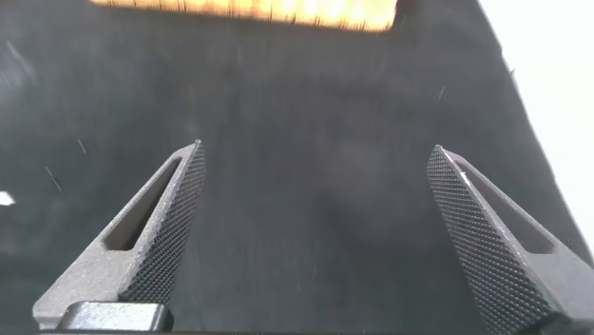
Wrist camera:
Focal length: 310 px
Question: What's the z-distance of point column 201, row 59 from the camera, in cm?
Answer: It's 34.2 cm away.

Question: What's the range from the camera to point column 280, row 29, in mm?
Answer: The camera is 378 mm from point column 280, row 29.

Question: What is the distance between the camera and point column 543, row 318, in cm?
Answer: About 7.0 cm from the camera.

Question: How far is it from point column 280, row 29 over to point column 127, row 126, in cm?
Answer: Looks like 21.0 cm.

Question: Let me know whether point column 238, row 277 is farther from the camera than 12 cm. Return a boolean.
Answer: True

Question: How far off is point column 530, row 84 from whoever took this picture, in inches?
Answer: 14.3 in, roughly.

